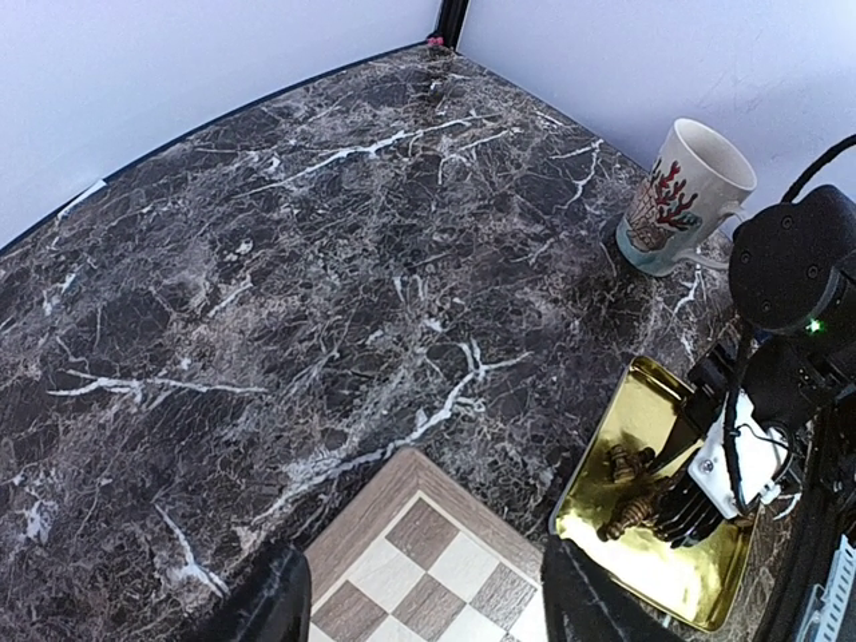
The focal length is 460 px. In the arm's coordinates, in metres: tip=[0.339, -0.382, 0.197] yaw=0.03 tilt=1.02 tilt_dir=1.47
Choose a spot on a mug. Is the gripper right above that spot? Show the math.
Mug: at (682, 187)
Where the gripper would land: (369, 580)
Offset right in the image ≈ 0.240 m
Offset up in the image ≈ 0.269 m
Image right, in the arm's axes = (cos(yaw), sin(yaw)) = (cos(0.03), sin(0.03)) = (1.000, 0.030)
Image up, in the arm's axes = (-sin(yaw), cos(yaw)) = (-0.030, 1.000)
Move = offset right × image right + offset up × image up = 0.240 × (1.000, 0.030) + 0.269 × (-0.030, 1.000) = (0.232, 0.276) m
Target = tip + move = (0.339, -0.382) + (0.232, 0.276) = (0.571, -0.106) m
Distance to move = √(0.232² + 0.276²) = 0.361 m
Lined up (within 0.02 m)? 0.361 ≥ 0.02, so no
